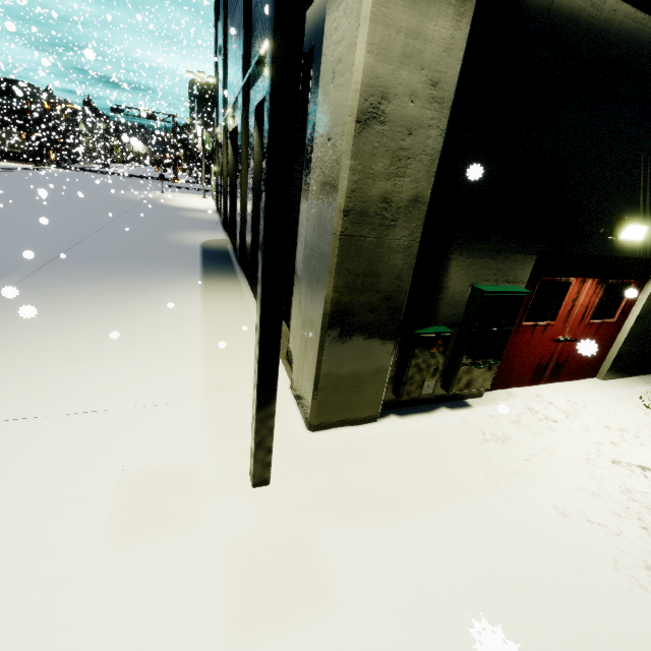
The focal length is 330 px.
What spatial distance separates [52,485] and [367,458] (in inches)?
121

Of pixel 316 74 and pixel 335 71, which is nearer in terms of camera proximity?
pixel 335 71

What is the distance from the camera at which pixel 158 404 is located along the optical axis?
13.6ft

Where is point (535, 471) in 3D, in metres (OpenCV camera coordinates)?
(2.50, 1.74, 3.88)

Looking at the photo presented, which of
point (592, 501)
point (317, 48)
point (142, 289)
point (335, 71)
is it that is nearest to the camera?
point (335, 71)

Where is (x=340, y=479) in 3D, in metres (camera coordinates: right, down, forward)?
(0.16, 1.62, 3.43)

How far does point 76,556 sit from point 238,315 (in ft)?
16.1

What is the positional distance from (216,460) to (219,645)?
5.10 ft

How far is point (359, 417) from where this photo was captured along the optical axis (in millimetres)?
4188

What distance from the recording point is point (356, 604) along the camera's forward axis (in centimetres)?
242

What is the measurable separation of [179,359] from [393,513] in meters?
3.79

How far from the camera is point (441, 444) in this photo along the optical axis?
411 cm

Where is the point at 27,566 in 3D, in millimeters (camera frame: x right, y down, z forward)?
(-2180, 1762, 2385)

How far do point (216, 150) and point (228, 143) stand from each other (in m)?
8.51

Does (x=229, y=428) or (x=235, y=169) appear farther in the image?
(x=235, y=169)

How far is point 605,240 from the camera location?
4656 mm

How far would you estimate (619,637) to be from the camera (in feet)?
8.01

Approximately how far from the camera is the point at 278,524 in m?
2.90

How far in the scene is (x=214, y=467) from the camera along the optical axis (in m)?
3.37

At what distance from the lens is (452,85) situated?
2.84 metres

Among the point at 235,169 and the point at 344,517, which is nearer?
the point at 344,517

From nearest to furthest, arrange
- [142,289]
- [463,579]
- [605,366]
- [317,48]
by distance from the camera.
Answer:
[463,579], [317,48], [605,366], [142,289]

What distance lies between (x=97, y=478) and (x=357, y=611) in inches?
102
